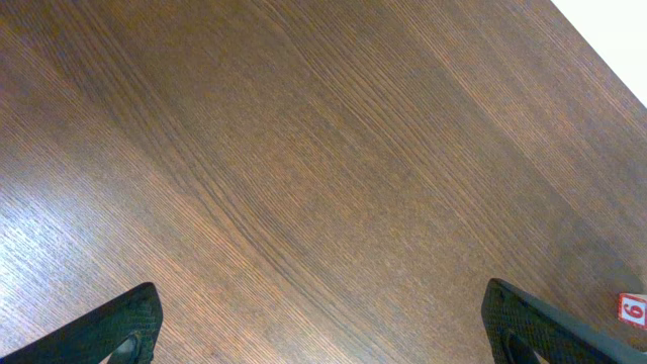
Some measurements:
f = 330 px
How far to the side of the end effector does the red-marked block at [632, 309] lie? Should be 329 mm right.
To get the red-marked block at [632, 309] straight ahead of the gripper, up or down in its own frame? Go down.
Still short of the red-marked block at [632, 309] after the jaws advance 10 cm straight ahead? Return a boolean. True
